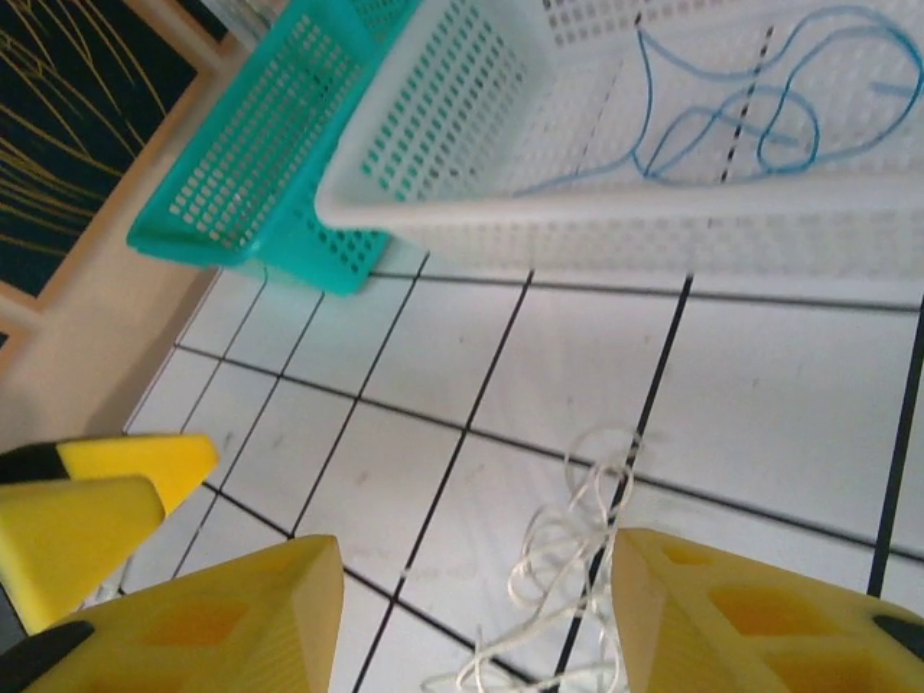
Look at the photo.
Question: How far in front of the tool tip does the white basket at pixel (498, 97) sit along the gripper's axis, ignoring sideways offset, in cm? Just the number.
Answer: 39.9

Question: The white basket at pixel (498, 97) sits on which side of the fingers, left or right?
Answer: right

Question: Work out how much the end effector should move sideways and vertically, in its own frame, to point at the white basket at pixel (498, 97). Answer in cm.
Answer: right: 2.4; up: 5.3

